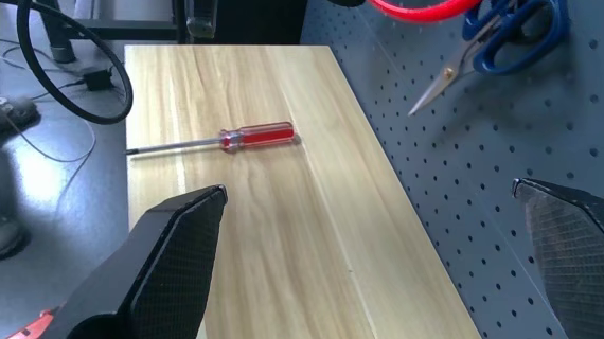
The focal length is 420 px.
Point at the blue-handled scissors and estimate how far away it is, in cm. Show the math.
Location: (487, 33)
Opposite edges: (464, 22), (529, 66)
Apparent size = √((529 - 464)² + (66 - 22)²) = 78 px
True size ≈ 5.6 cm
Distance = focal length × true size / apparent size = 420 × 5.6 / 78 = 30.2 cm
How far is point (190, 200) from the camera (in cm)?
8.8
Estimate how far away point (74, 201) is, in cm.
106.2
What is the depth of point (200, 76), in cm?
53.2
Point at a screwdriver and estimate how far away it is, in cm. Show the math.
Location: (264, 135)
Opposite edges: (126, 153), (293, 131)
Apparent size = √((293 - 126)² + (153 - 131)²) = 168 px
True size ≈ 17.6 cm
Distance = focal length × true size / apparent size = 420 × 17.6 / 168 = 44.0 cm
